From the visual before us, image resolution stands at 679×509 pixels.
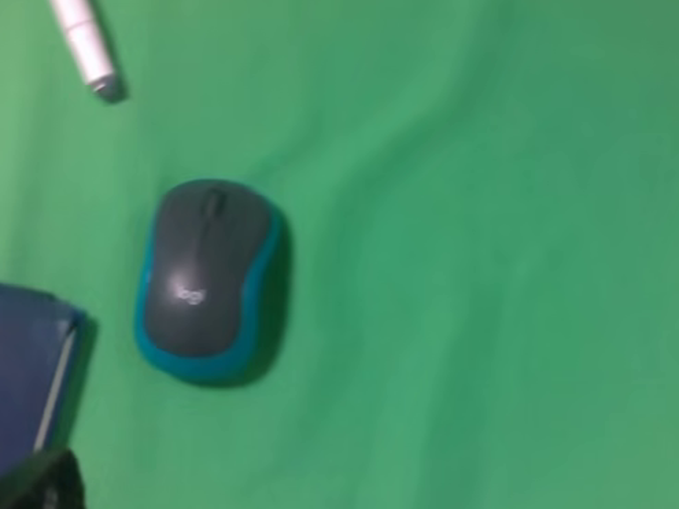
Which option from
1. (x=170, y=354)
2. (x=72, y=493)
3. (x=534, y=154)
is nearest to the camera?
(x=72, y=493)

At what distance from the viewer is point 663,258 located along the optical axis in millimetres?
425

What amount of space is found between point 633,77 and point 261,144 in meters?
0.21

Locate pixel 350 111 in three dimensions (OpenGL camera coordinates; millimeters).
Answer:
(6, 76, -447)

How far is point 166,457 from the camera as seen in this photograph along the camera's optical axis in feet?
1.28

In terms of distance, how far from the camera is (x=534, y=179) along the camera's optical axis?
0.44 meters

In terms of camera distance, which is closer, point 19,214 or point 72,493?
point 72,493

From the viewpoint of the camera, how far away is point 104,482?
1.271 feet

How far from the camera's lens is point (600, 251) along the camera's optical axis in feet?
1.40

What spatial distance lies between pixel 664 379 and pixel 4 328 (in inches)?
12.40

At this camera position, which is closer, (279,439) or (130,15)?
(279,439)

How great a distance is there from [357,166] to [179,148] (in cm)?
9.3

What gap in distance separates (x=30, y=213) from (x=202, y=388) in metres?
0.12

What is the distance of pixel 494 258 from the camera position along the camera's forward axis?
423 millimetres

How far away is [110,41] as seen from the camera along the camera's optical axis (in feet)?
1.50

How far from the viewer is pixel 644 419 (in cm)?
40.0

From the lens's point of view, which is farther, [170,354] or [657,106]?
[657,106]

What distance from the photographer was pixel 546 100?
45.1 centimetres

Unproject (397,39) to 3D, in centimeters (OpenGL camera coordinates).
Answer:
(3.2, 11.9, -46.1)

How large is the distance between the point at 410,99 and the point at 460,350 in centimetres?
13.9

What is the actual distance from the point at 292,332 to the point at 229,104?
5.05 inches

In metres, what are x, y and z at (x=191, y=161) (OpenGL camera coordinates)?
(-0.076, 0.048, -0.437)

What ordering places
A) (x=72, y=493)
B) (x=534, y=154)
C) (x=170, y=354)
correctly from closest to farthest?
(x=72, y=493)
(x=170, y=354)
(x=534, y=154)
